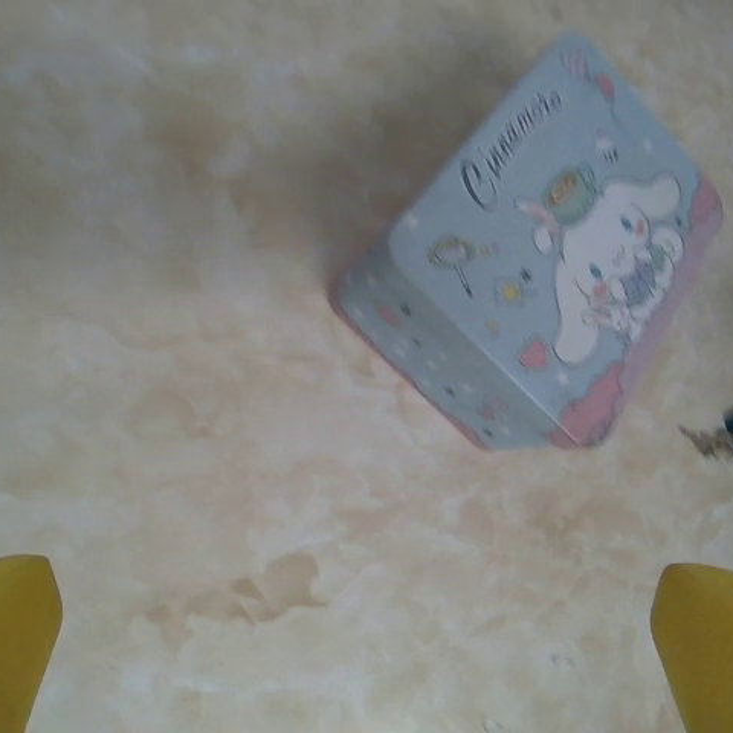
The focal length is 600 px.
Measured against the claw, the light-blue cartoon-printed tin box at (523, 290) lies right.
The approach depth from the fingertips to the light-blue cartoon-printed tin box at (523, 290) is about 0.174 metres.
